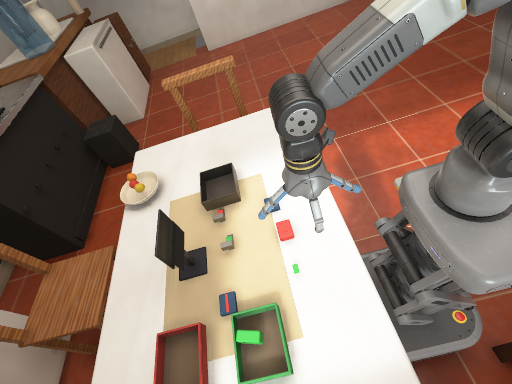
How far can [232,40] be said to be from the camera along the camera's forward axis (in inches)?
148.50

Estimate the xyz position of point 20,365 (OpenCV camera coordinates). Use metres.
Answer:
(-1.228, 0.905, 1.346)

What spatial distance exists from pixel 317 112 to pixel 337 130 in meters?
2.016

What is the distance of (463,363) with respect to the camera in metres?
1.134

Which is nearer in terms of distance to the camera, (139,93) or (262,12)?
(139,93)

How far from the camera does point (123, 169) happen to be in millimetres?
2612

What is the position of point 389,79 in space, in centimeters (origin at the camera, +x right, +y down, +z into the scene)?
(124.2, -104.7, 240.4)

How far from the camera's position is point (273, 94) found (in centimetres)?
32.8

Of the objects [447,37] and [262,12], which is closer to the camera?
[447,37]

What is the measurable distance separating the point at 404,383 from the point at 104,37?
3.522 meters

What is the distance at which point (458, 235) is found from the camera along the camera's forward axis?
1.627 ft

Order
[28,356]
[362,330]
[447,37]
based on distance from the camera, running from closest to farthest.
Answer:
1. [362,330]
2. [28,356]
3. [447,37]

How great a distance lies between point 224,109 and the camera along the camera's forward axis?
2.799m

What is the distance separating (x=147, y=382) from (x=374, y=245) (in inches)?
51.79

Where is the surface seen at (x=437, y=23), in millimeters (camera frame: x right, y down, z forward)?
(175, -162, 248)

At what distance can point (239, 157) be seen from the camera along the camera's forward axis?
3.728 ft

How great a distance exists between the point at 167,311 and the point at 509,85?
913mm

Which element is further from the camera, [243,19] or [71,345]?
[243,19]

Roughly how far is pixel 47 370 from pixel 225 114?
2.392m

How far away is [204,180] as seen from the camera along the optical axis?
107.8cm

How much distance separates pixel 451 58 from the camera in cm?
236.0

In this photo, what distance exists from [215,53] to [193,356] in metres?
3.903

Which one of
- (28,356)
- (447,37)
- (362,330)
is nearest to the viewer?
(362,330)
